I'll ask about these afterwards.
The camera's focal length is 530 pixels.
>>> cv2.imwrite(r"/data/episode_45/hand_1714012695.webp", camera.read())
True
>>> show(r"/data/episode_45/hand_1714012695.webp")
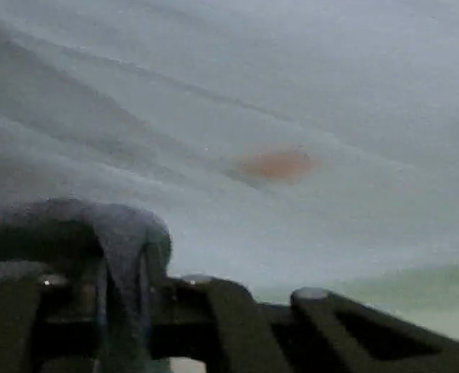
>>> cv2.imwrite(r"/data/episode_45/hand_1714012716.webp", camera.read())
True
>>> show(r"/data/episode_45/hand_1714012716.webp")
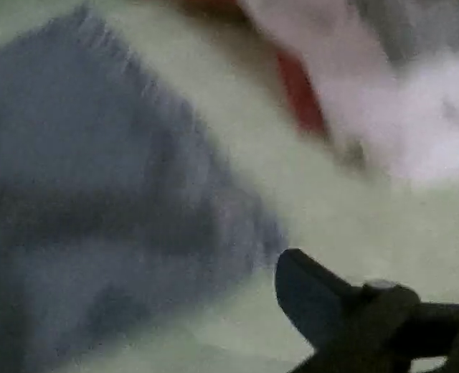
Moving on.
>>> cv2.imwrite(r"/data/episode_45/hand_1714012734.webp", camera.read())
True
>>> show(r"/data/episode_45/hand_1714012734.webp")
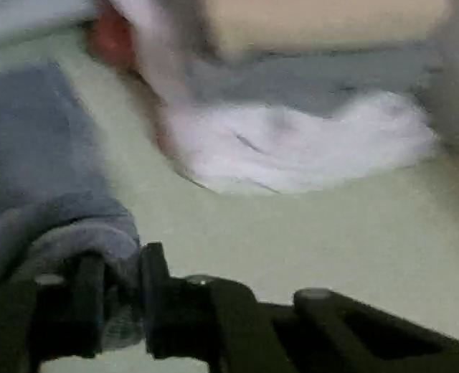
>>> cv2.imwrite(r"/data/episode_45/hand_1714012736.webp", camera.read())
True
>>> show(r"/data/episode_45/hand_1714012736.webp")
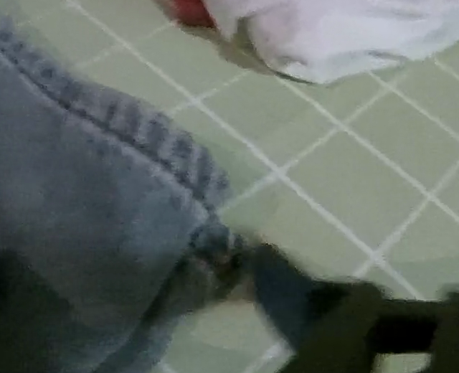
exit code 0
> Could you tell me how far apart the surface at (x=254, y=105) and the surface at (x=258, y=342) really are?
3.9 in
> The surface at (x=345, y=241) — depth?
7.0 in
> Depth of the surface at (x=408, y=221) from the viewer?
7.3 in
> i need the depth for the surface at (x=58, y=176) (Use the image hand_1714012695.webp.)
16.3 in
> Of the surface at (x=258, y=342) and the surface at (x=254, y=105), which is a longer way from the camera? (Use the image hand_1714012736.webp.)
The surface at (x=254, y=105)
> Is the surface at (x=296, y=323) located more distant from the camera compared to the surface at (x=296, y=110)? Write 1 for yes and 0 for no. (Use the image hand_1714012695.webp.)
0
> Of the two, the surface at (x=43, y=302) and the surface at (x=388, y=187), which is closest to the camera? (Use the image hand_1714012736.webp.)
The surface at (x=43, y=302)
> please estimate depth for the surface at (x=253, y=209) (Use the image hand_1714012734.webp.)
16.0 in
